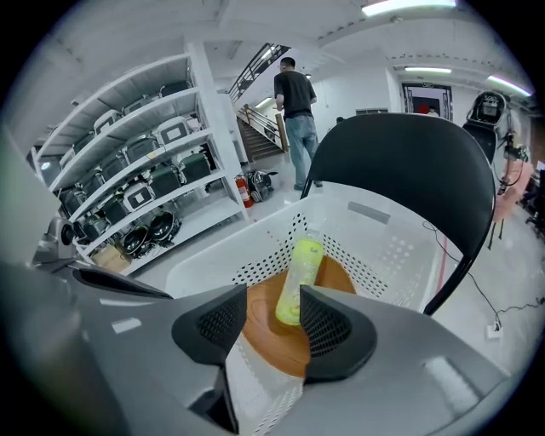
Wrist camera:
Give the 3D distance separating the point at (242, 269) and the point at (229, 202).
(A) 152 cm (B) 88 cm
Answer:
A
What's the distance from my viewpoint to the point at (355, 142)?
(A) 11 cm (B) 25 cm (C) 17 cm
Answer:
B
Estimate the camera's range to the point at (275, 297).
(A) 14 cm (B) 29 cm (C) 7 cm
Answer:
B
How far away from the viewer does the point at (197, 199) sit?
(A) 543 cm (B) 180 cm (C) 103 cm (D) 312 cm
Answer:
B
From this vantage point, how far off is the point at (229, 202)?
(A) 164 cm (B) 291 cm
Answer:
A
